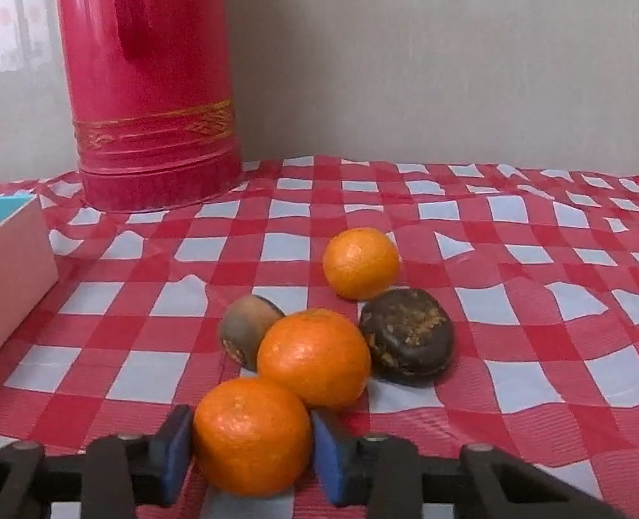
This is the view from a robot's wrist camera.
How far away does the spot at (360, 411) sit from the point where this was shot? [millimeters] 177 millimetres
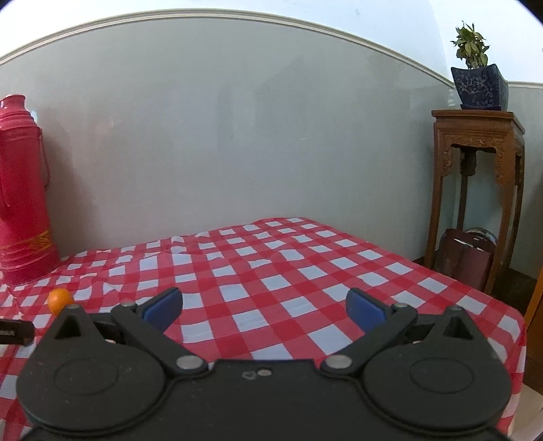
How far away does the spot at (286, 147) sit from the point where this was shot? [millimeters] 596 millimetres
